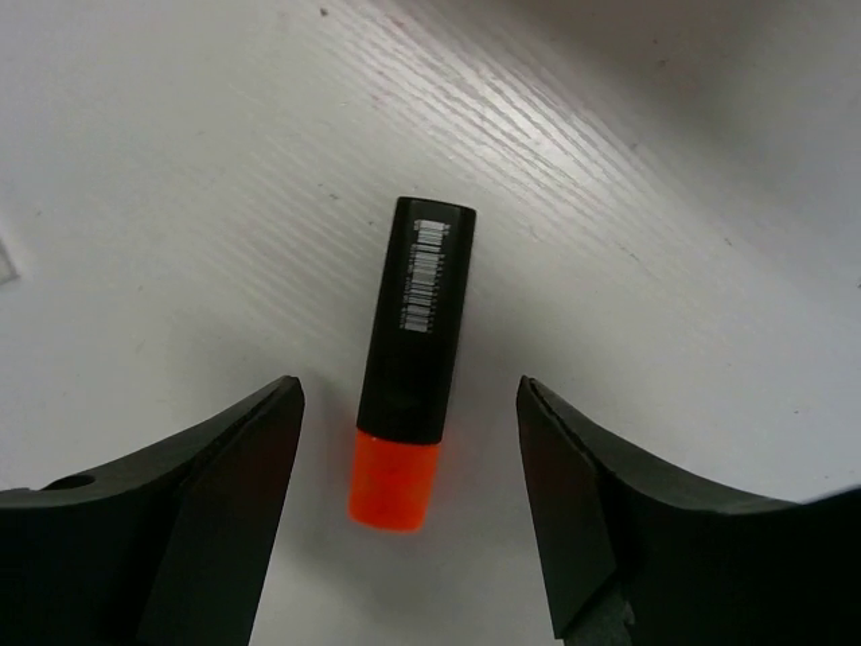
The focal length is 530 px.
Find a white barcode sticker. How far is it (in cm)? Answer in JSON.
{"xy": [425, 252], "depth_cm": 15.2}
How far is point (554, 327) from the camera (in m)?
0.166
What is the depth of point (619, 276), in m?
0.161
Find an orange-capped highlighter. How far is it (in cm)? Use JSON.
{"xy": [423, 290], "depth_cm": 15.3}
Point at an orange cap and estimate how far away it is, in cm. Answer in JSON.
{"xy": [393, 471], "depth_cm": 16.5}
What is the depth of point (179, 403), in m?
0.180
